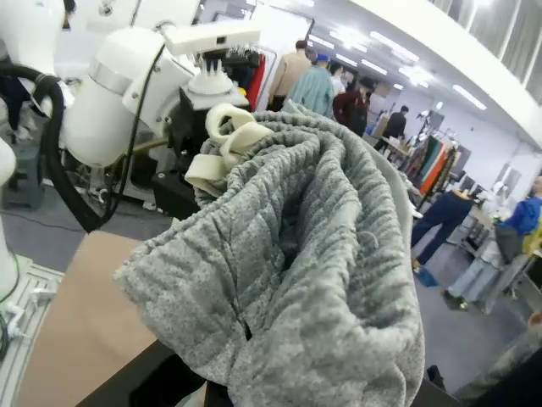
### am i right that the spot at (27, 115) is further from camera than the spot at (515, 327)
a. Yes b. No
b

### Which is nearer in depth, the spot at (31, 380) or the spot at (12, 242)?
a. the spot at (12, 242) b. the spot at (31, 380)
b

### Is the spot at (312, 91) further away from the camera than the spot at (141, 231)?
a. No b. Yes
b

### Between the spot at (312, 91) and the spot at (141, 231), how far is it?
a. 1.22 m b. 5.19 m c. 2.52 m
c

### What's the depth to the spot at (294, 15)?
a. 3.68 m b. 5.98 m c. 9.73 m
a

